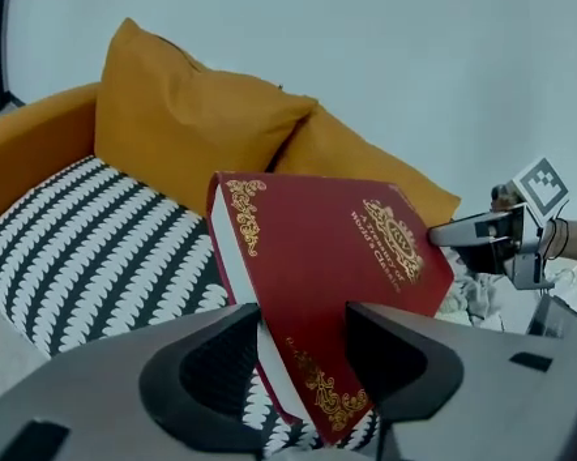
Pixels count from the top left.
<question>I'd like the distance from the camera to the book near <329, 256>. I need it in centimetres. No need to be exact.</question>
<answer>12 cm</answer>
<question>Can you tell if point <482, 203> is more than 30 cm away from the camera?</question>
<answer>yes</answer>
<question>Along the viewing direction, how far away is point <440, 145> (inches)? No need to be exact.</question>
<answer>18 in</answer>
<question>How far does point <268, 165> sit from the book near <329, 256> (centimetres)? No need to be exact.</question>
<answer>32 cm</answer>
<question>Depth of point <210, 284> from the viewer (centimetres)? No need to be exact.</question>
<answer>38 cm</answer>
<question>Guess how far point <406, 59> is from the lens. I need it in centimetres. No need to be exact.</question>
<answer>33 cm</answer>
